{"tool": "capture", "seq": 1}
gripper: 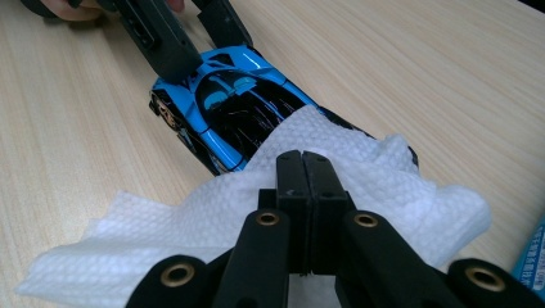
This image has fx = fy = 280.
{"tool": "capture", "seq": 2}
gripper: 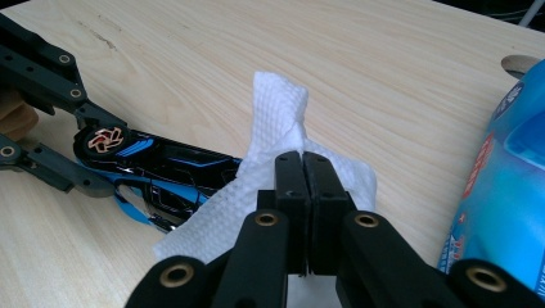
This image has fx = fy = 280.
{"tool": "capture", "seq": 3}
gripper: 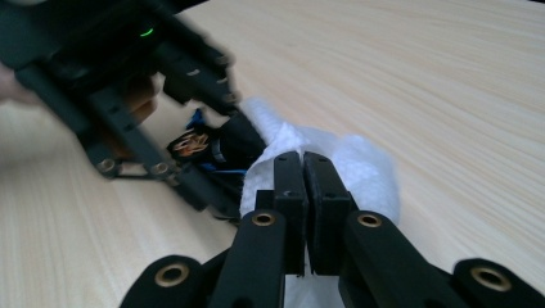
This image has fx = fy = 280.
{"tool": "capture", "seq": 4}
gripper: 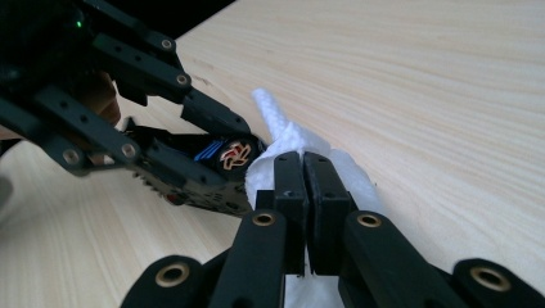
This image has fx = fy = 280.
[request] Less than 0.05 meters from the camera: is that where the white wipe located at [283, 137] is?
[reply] No.
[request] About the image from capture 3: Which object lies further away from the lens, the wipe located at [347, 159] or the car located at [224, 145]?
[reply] The car.
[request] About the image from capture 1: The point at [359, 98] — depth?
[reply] 0.197 meters.
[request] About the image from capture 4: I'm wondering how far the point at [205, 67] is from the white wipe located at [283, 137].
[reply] 0.292 meters.
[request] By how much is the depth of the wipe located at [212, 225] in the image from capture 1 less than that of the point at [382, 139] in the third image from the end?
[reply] 0.122 meters.
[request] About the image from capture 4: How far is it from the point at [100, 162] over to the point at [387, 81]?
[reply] 0.220 meters.
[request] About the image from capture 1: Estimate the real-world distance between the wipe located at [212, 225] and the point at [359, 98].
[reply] 0.145 meters.
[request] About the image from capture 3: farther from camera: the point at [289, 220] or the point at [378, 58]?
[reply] The point at [378, 58].
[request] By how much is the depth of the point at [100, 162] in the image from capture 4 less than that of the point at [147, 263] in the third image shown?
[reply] 0.045 meters.
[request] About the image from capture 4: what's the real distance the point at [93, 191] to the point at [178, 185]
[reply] 0.177 meters.
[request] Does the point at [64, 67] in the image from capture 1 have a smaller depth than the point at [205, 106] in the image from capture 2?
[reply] Yes.
